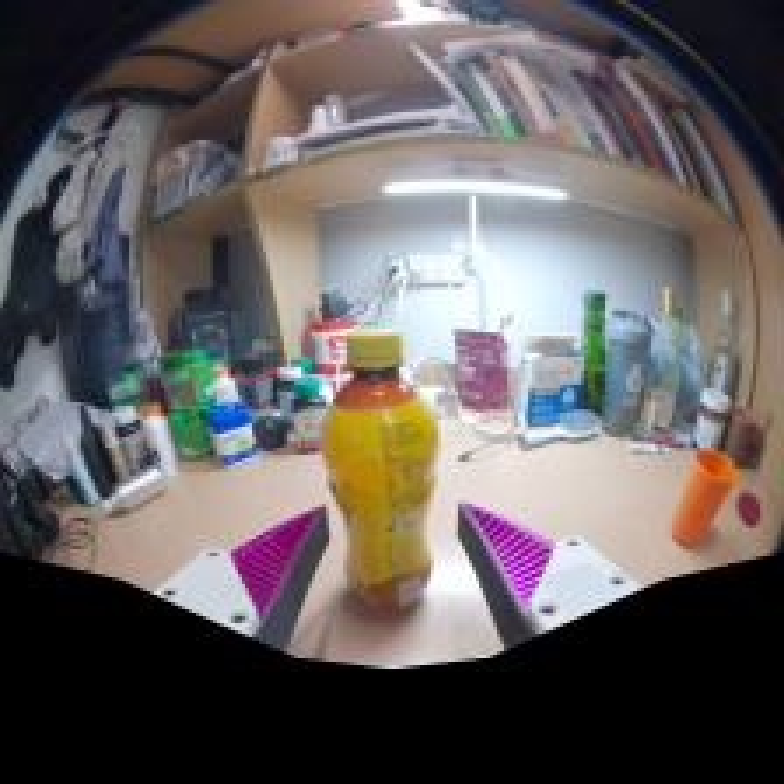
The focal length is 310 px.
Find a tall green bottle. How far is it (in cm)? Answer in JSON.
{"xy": [593, 302], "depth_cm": 47.3}
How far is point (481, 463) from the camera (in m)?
0.418
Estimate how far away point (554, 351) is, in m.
0.498
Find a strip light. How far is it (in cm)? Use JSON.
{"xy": [411, 187], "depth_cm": 42.4}
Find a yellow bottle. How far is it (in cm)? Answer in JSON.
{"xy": [379, 446], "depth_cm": 14.6}
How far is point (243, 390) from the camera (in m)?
0.518
